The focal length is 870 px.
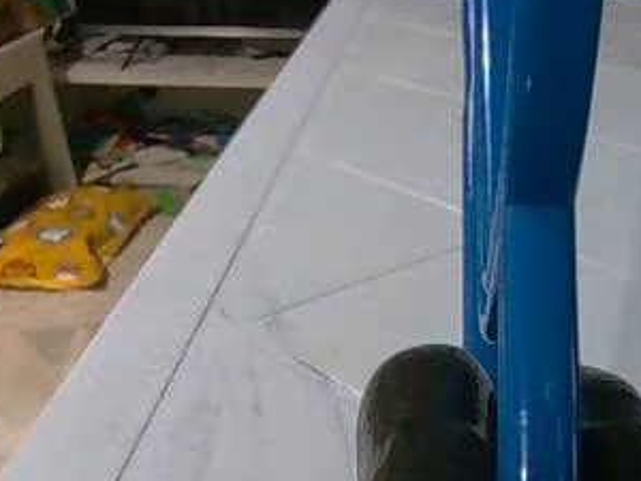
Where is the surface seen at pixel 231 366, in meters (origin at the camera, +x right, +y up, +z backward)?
(-0.024, -0.035, -0.243)

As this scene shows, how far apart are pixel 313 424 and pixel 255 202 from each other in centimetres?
14.4

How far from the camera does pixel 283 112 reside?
0.448 meters

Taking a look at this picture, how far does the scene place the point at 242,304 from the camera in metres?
0.273

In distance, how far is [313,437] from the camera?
213mm

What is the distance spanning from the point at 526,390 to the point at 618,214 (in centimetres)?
27.3

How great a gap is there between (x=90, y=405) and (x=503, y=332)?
183 mm

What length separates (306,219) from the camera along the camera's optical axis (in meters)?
0.329

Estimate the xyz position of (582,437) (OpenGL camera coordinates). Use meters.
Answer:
(0.021, -0.016, -0.068)

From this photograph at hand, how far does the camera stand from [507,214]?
0.072m

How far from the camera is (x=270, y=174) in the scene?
0.372 m

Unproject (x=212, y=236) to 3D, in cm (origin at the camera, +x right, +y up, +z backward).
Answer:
(-3.7, 0.1, -32.0)

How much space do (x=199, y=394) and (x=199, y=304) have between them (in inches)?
1.88

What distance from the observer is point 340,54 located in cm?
56.2

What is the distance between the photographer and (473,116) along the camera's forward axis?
11.9cm

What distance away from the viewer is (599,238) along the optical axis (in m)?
0.301
